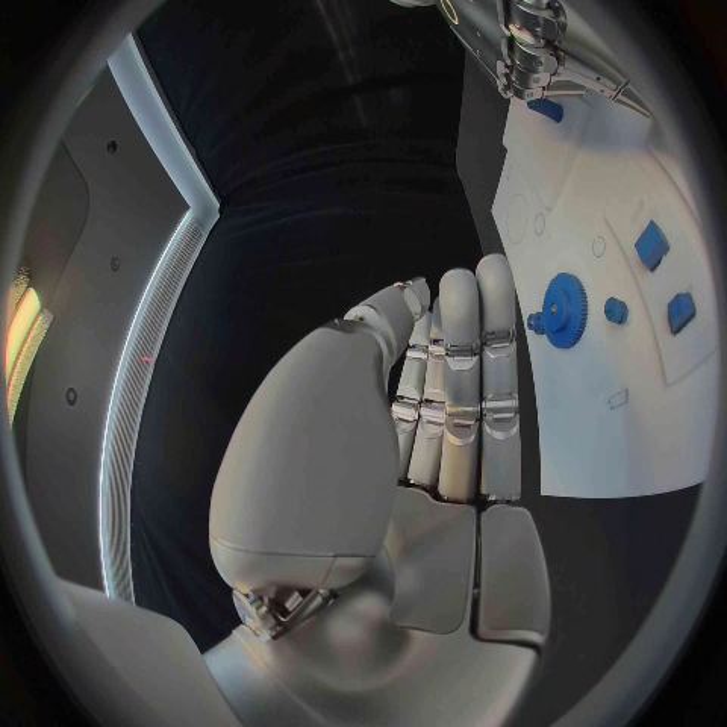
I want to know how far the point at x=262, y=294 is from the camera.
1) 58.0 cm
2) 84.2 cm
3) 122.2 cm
2)
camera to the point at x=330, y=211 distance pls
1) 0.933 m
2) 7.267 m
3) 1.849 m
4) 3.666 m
1)
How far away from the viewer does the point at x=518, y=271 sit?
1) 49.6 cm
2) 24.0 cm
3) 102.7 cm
2)
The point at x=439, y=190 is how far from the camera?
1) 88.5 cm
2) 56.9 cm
1)
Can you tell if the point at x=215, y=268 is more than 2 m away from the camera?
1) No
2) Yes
1)
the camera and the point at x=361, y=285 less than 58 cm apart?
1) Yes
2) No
2)
